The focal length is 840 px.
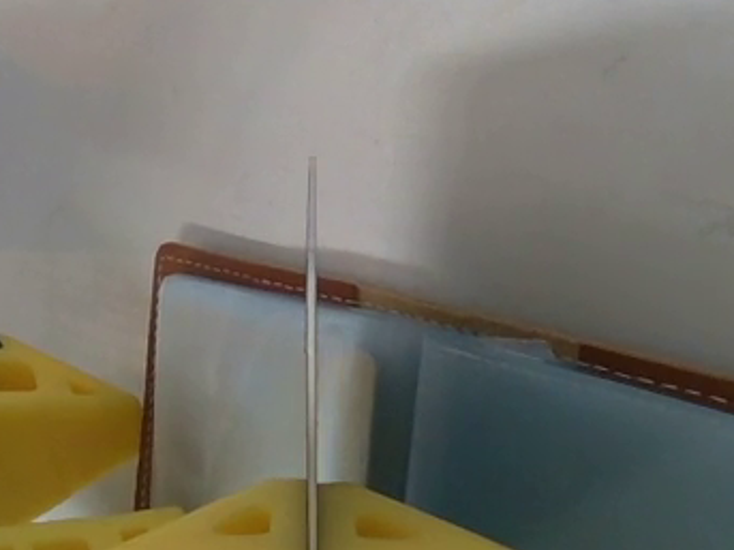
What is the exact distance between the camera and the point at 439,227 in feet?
0.459

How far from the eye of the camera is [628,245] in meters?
0.118

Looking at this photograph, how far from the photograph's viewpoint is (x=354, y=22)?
153 mm

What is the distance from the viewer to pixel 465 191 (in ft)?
0.447

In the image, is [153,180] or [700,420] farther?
[153,180]

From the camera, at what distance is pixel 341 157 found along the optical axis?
0.509ft

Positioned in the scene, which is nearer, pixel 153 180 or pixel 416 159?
pixel 416 159

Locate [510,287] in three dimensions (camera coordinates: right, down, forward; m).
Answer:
(0.022, 0.002, 0.131)

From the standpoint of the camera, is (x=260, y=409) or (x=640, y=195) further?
(x=260, y=409)

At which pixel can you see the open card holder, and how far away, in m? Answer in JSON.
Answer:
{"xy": [675, 471], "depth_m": 0.106}

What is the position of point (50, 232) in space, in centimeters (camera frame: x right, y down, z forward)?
(-9.0, -1.2, 23.2)

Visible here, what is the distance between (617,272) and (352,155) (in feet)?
0.180

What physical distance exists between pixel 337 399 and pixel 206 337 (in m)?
0.039

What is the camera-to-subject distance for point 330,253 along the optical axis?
15.7 cm

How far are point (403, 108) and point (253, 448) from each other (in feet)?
0.225

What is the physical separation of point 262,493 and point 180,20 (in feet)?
0.446

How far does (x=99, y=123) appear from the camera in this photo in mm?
214

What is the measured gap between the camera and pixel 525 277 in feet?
0.423
